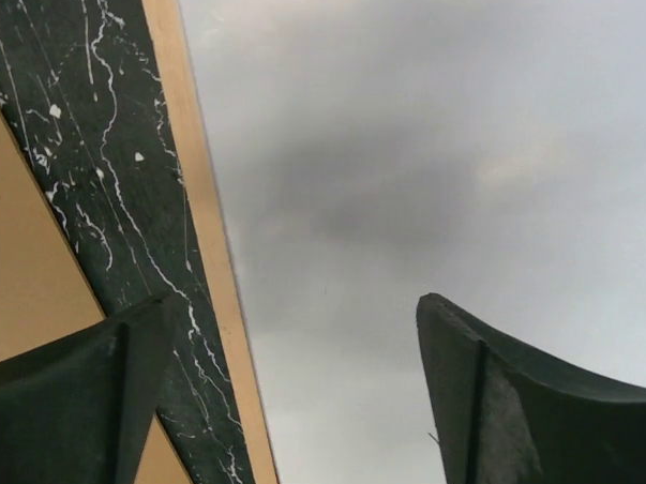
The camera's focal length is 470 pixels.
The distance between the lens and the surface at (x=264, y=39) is 0.19 m.
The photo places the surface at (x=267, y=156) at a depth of 0.21 m.
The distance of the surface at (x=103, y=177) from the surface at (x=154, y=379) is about 0.14 m.
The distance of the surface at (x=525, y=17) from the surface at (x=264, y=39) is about 0.10 m.
